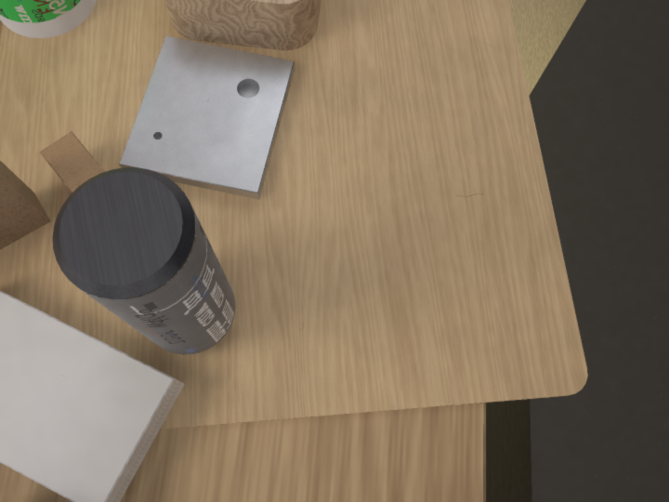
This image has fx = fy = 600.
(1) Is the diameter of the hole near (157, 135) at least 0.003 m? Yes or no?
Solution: yes
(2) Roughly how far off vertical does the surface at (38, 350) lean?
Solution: ~90 deg
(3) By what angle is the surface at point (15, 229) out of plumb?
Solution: ~0 deg
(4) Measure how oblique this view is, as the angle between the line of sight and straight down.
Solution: ~19 deg
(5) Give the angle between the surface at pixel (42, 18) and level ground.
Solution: ~90 deg
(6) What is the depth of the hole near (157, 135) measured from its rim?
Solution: ~0.004 m
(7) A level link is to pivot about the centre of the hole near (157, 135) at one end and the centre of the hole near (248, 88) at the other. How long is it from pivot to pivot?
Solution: ~0.065 m
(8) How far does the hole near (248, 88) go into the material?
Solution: ~0.007 m
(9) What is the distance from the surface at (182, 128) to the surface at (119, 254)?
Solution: ~0.176 m
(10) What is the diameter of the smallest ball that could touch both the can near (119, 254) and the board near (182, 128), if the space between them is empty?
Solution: ~0.050 m
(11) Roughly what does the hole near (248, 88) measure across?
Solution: ~0.015 m
